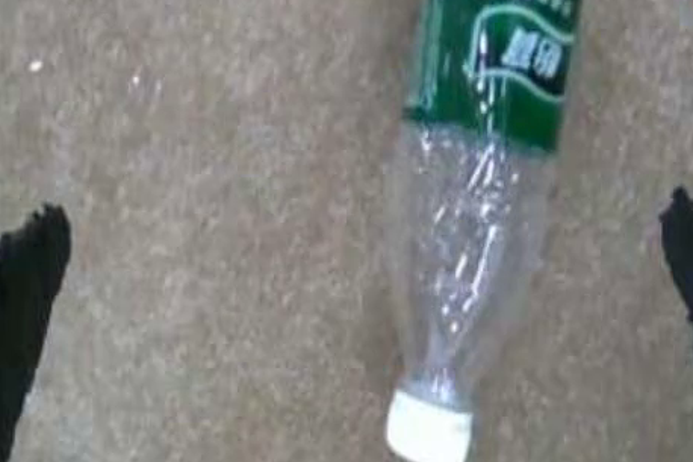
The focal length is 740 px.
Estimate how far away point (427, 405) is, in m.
0.29
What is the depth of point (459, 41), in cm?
27.2
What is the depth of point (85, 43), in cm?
33.1
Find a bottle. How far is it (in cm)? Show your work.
Pixel: (469, 184)
Opposite edges: (398, 139), (553, 164)
Apparent size = sqrt((553 - 398)^2 + (164 - 139)^2) = 157 px
Physical size ≈ 5.9 cm
Distance from the camera = focal length * physical size / apparent size = 740 * 5.9 / 157 = 27.8 cm
